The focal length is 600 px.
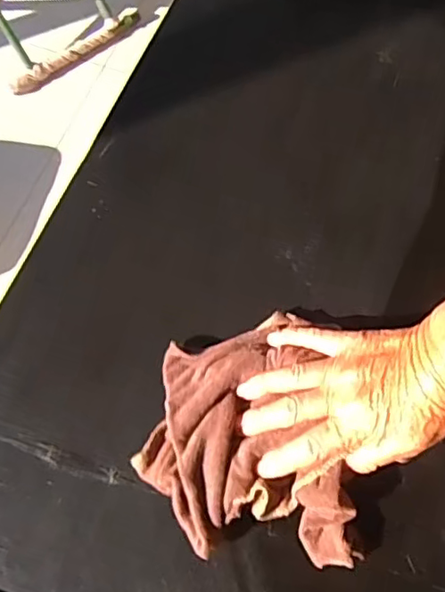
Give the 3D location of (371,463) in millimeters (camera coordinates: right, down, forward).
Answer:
(110, 123, 442)

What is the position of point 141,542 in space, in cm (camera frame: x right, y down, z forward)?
(-6.0, 18.3, 45.1)

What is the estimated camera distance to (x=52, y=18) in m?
1.239

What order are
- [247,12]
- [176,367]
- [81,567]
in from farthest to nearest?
1. [247,12]
2. [176,367]
3. [81,567]

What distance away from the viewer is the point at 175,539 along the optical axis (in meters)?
0.453

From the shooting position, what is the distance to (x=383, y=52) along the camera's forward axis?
24.46 inches

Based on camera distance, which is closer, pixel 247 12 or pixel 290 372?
pixel 290 372

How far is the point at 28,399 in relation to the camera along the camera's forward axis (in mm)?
492

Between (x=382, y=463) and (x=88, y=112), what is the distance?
860 mm

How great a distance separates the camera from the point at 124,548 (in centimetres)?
44.9

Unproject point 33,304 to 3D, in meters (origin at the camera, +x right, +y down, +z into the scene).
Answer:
(-0.163, 0.007, 0.519)

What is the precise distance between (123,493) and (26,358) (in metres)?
0.139

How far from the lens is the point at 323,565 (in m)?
0.437

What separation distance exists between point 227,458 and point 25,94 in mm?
951

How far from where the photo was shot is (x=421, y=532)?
453mm

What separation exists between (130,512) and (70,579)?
0.196ft

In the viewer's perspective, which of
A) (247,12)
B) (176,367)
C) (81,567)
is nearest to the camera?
(81,567)

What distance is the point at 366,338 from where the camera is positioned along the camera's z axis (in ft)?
1.509

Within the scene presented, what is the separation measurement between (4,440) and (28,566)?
0.311 ft

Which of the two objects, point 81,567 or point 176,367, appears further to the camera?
point 176,367

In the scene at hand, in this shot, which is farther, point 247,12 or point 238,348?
point 247,12

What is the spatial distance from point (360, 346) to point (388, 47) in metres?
0.353

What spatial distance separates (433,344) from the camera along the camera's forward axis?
1.353ft
